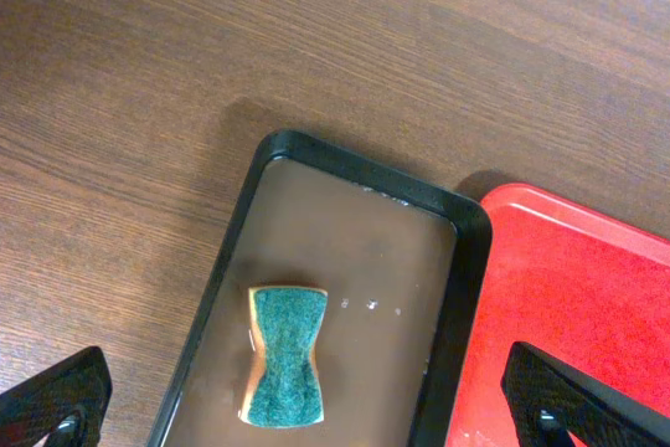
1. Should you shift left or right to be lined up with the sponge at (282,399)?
left
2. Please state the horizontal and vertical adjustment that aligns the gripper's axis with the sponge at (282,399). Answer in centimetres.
left by 1.7; down by 14.4
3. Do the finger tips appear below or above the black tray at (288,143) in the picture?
Below
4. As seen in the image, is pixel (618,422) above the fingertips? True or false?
False
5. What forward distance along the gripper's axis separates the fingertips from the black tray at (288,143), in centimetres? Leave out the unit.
22.9
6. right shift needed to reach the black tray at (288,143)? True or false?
False
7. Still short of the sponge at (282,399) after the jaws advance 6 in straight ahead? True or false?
False
